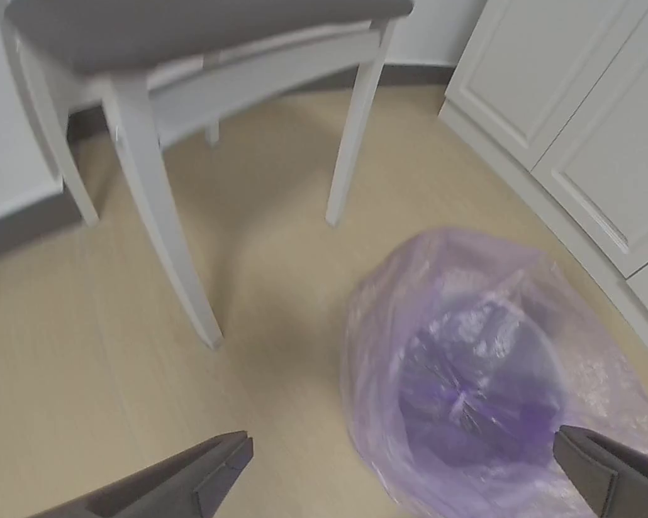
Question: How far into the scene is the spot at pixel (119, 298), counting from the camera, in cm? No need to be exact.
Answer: about 52 cm

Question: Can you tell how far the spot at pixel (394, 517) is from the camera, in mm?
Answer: about 377 mm

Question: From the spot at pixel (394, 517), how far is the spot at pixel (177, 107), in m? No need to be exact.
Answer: about 0.54 m

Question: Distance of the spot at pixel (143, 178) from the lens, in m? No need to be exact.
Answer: about 0.23 m

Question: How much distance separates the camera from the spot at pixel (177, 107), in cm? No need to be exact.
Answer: about 22 cm

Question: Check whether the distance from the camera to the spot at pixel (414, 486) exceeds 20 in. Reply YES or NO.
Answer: NO

